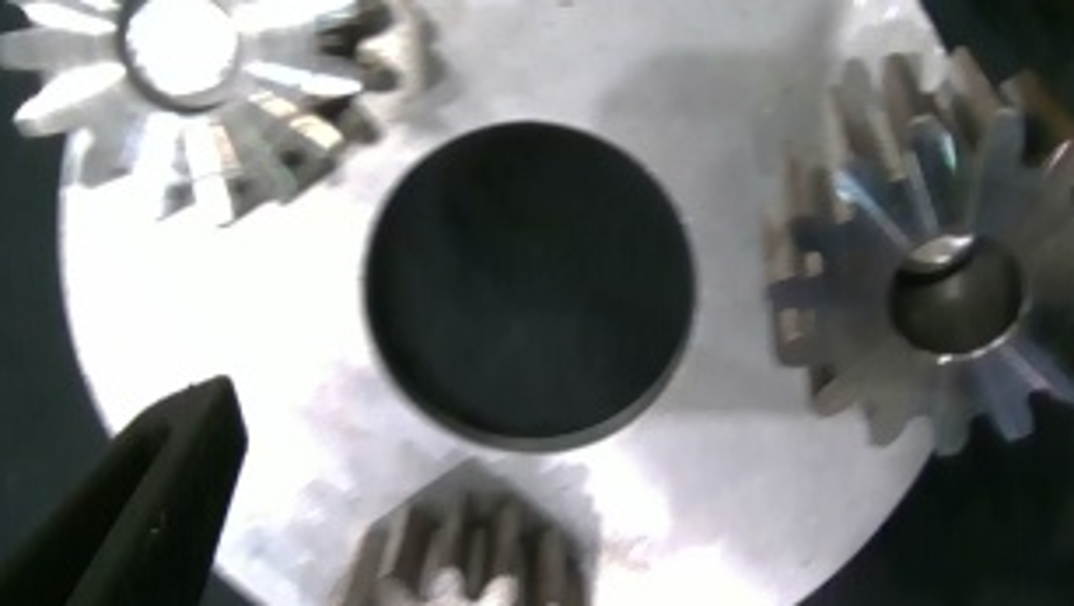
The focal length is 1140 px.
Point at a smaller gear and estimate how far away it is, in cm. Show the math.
Location: (949, 253)
Edges: (878, 438), (1036, 91)
Size in the image = √((1036 − 878)² + (438 − 91)²) = 381 px
Real size ≈ 4.3 cm
Distance = focal length × real size / size in the image = 1140 × 4.3 / 381 = 12.9 cm
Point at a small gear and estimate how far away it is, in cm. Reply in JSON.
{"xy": [201, 22], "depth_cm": 13.1}
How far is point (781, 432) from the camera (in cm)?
18.1
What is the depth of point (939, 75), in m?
0.161
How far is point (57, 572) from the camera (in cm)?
9.2
